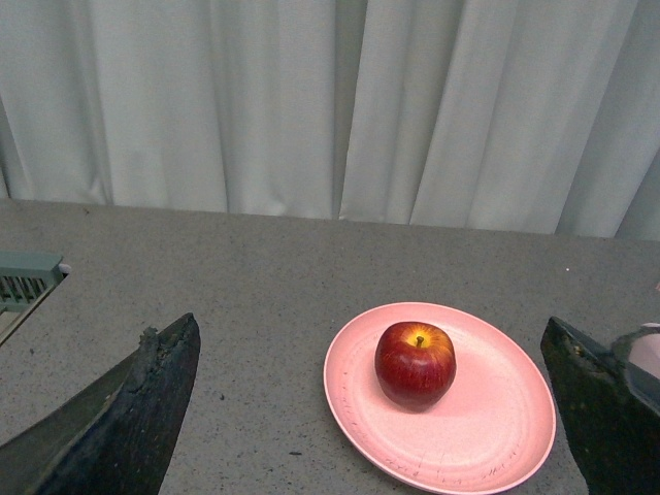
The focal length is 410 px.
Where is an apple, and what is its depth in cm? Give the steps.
Pixel: (415, 363)
Edges: (415, 321), (415, 408)
Size in pixels = 408 - 321 = 87 px
Real size ≈ 8.2 cm
Depth = focal length * real size / size in pixels = 410 * 8.2 / 87 = 38.6 cm
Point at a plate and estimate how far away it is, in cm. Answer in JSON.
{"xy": [496, 423], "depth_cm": 39.7}
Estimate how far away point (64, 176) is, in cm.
70.5
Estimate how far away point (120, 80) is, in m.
0.612
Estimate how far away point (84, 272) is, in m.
0.566
